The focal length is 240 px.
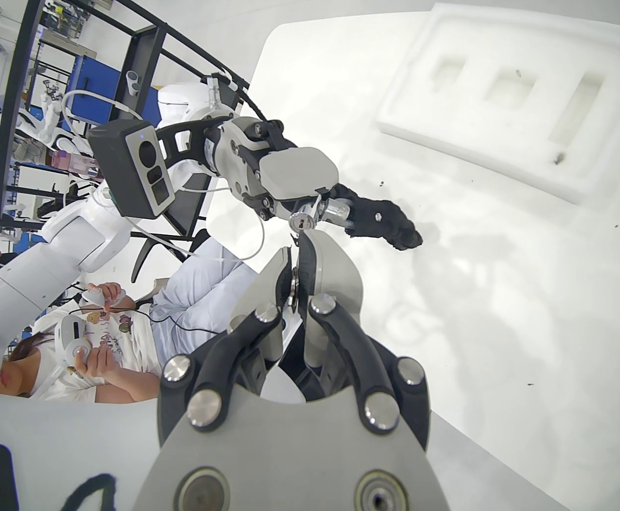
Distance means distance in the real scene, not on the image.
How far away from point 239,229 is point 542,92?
0.622 m

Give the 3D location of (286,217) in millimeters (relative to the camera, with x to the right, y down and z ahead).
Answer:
(-21, -32, 195)

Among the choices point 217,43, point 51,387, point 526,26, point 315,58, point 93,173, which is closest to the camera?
point 526,26

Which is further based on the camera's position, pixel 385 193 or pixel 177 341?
pixel 177 341

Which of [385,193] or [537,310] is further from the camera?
[385,193]

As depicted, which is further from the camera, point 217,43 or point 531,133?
point 217,43

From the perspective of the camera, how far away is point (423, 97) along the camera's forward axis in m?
0.350

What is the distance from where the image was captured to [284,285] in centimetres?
11.0

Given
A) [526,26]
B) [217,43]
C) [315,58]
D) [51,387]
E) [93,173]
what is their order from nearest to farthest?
[526,26]
[315,58]
[51,387]
[93,173]
[217,43]

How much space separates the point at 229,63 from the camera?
5.017 feet

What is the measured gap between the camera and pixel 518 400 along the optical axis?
309mm

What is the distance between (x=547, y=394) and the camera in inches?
11.47

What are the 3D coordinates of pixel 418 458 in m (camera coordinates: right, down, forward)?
(0.024, 0.045, 0.051)

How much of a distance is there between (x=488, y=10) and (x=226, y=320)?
881mm

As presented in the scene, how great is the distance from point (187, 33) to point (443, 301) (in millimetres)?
2848

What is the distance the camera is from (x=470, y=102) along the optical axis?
0.318 metres

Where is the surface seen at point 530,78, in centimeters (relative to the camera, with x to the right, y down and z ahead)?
(29.7, -23.6, 28.0)

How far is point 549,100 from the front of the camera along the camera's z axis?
27.1 cm

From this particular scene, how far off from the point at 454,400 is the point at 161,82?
9.681 ft

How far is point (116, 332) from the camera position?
69.7 cm

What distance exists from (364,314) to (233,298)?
1.464 ft

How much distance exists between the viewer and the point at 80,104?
3.892ft

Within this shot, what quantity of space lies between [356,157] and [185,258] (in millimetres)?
865
